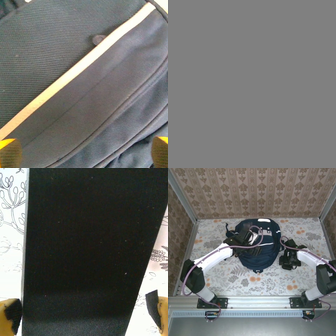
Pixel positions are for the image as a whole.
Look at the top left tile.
pixel 19,155 or pixel 101,167 farther away: pixel 101,167
camera depth of the small round stud at 98,39 (mm): 166
depth at pixel 134,85 (mm): 150
